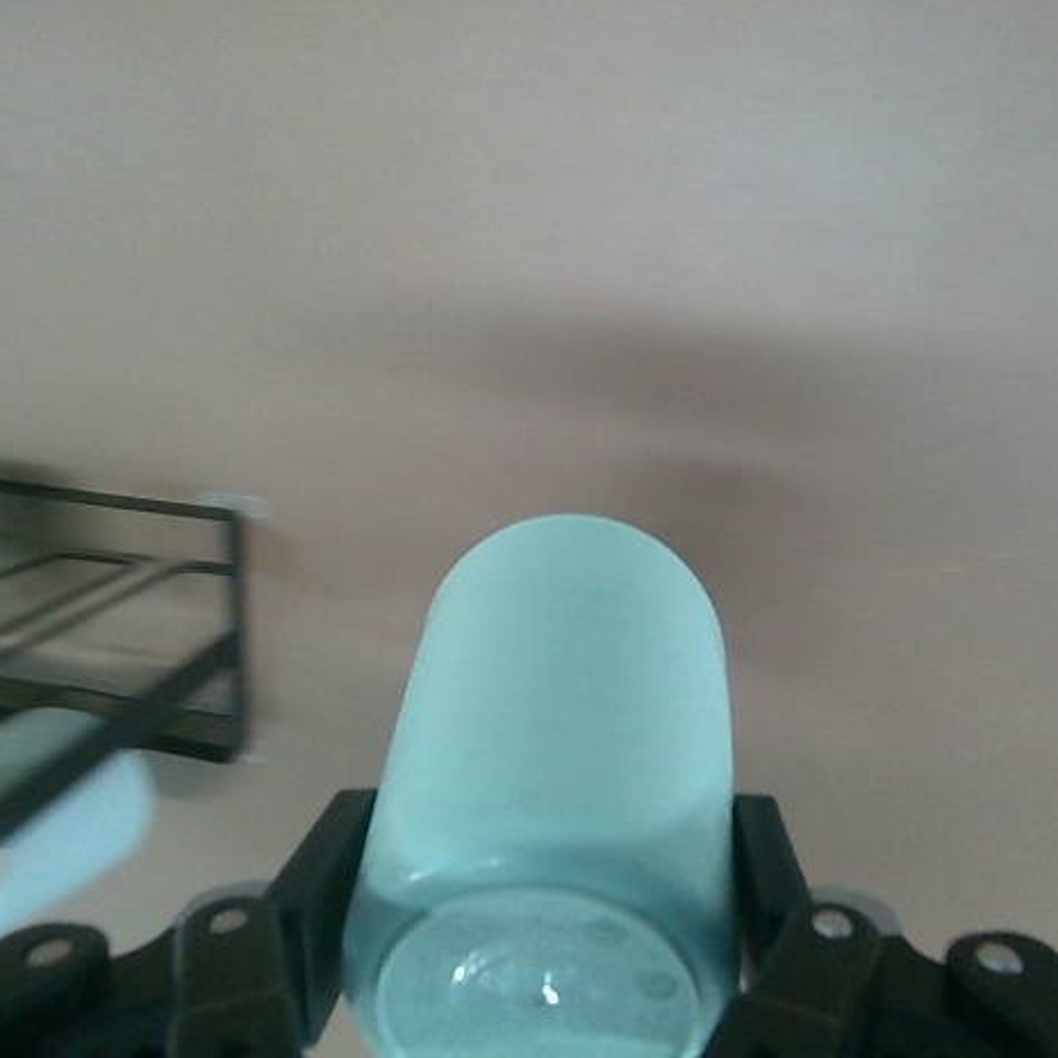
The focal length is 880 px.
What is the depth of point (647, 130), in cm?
34.7
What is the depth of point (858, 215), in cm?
34.7
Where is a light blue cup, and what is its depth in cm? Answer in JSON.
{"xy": [547, 899], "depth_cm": 11.4}
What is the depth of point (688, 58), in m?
0.338
